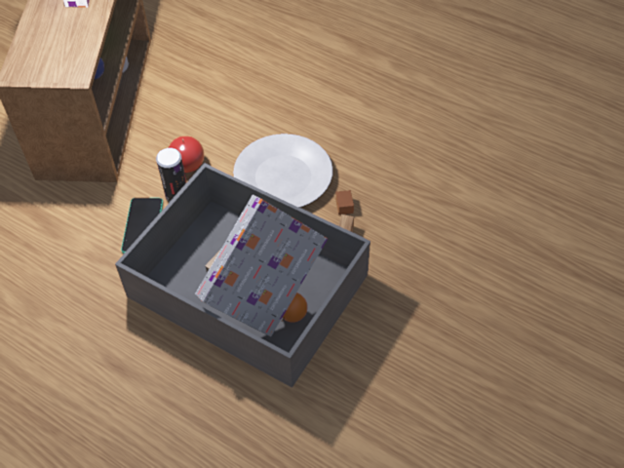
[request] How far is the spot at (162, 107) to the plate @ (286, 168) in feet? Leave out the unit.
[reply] 1.2
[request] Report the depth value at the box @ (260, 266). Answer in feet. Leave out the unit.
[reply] 5.2
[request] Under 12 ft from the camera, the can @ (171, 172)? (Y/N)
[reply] Y
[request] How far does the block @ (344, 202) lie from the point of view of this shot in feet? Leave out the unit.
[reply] 6.0
